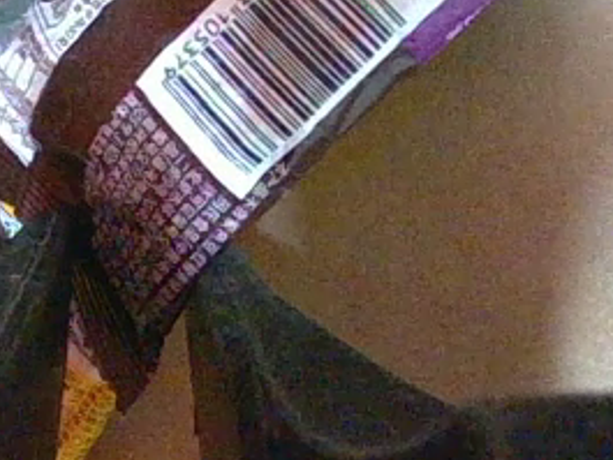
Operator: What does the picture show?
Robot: A blurry close-up of a dark brown and purple package with a white barcode label, held near dark gripper fingers over a brown surface.
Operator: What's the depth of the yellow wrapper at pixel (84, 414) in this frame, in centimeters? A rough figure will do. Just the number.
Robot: 15
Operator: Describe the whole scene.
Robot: A dark brown and purple package with a barcode and rows of small pale print runs diagonally across the upper left, with dark gripper fingers along the bottom. Part of a silvery-white item with printing is at the upper left, and something yellow shows at the lower left. The rest of the view is mostly a plain brown surface, brighter at the right edge.
